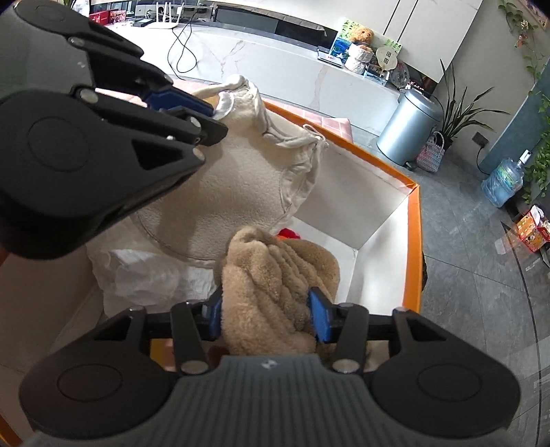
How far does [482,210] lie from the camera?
1.366m

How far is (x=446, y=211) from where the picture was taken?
117.6 cm

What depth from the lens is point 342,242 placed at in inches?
11.09

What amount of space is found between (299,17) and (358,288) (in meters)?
1.574

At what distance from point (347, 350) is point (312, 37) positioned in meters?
1.697

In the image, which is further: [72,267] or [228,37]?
[228,37]

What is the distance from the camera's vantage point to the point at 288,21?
3.795 ft

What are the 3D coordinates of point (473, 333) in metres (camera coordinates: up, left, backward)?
(-0.431, -0.849, -0.771)

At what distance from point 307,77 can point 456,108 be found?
40.34 inches

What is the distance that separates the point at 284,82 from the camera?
4.111 feet

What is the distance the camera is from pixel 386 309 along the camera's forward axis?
151 millimetres

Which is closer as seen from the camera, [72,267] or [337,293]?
[72,267]

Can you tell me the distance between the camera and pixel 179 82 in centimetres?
42.7

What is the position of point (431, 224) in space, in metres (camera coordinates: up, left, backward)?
(0.031, -0.761, -1.061)

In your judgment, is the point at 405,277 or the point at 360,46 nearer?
the point at 405,277

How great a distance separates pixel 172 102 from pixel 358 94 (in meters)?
1.396

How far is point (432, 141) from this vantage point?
122.0cm

